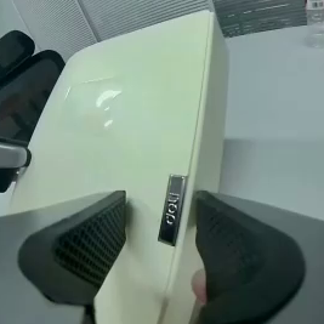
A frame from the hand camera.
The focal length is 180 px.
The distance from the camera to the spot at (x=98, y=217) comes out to 0.096 metres.
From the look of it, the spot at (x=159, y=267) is 0.124 metres from the camera.
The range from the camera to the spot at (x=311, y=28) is 0.301 metres.
